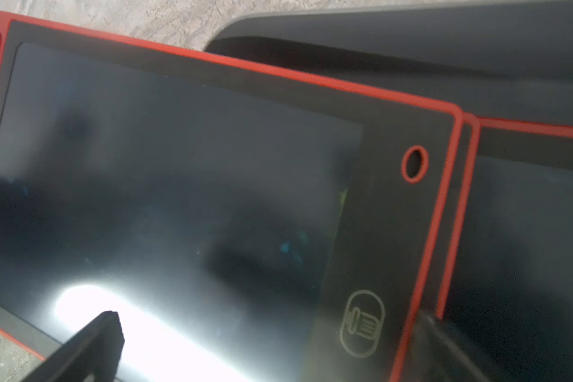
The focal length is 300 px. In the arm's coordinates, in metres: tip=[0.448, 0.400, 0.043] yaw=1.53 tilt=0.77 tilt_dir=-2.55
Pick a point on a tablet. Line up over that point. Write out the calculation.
Tablet: pixel (214, 196)
Spot straight below the gripper: (270, 327)
Offset right in the image ~ -0.020 m
Offset up in the image ~ 0.038 m
Image right, in the arm's axes = (cos(yaw), sin(yaw)) = (cos(1.53), sin(1.53)) = (0.041, 0.999)
Image up, in the arm's axes = (-sin(yaw), cos(yaw)) = (-0.999, 0.041)
Move = offset right * image right + offset up * image up = -0.020 * (0.041, 0.999) + 0.038 * (-0.999, 0.041) = (-0.039, -0.018) m
Target = tip + move = (0.448, 0.400) + (-0.039, -0.018) = (0.409, 0.382) m
Distance to move = sqrt((-0.039)**2 + (-0.018)**2) = 0.043 m
Lined up to begin with (within 0.02 m)? 0.043 >= 0.02, so no
